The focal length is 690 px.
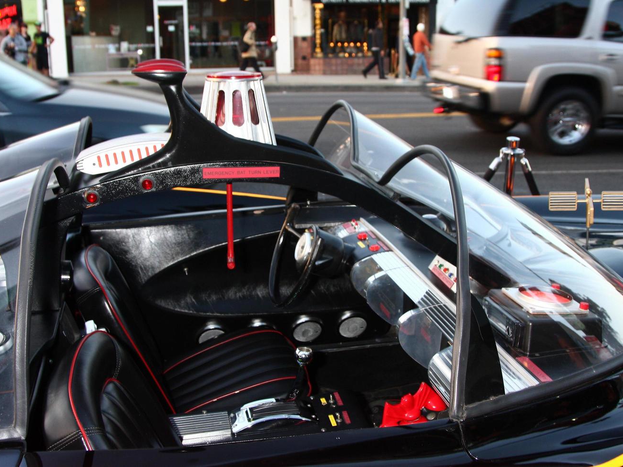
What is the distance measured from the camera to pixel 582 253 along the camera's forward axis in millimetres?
2222

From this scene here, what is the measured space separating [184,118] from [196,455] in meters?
0.81

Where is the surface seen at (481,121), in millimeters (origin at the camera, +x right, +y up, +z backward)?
(2315, 1531, -9412)

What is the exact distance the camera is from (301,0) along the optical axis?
20456mm

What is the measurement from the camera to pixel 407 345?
6.93 ft

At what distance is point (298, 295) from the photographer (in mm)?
2737

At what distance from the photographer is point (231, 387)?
2.50 m

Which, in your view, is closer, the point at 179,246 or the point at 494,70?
the point at 179,246

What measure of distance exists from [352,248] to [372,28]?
1921 cm

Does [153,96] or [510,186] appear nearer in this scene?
[510,186]

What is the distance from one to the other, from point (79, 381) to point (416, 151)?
3.85 ft

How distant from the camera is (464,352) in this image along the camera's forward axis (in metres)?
1.59

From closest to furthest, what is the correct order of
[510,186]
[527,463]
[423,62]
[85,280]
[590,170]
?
[527,463], [85,280], [510,186], [590,170], [423,62]

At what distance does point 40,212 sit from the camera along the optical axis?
1.70 metres

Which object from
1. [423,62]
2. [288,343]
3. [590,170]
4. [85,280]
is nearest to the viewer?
[85,280]

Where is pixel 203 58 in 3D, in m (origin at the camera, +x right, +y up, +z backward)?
(-3.30, 5.34, -21.09)

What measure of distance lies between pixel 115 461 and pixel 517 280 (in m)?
1.20

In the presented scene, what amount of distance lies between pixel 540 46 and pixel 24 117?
238 inches

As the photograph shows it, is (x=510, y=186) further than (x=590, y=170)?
No

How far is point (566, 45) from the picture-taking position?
846 centimetres

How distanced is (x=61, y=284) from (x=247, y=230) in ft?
3.70

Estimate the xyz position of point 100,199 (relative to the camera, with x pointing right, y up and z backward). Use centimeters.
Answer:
(-54, 9, -178)

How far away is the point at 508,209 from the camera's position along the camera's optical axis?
7.93 ft
